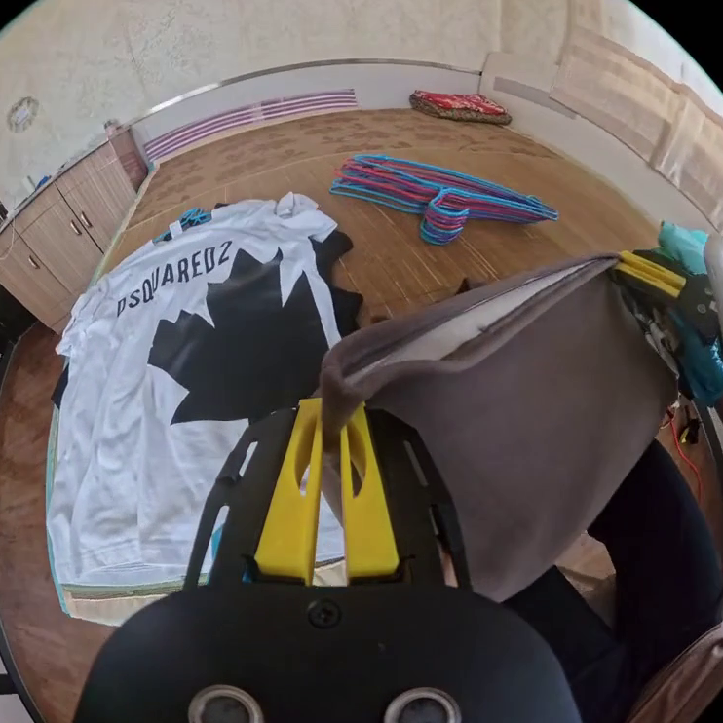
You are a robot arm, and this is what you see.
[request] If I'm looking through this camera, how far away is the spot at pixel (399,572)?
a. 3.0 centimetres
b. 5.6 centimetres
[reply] b. 5.6 centimetres
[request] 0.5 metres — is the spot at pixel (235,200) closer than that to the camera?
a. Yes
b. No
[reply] b. No
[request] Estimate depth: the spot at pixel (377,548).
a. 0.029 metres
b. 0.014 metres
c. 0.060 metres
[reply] c. 0.060 metres
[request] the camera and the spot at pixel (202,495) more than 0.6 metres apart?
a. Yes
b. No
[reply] b. No
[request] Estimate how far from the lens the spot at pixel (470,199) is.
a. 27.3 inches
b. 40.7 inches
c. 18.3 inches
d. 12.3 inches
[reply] c. 18.3 inches
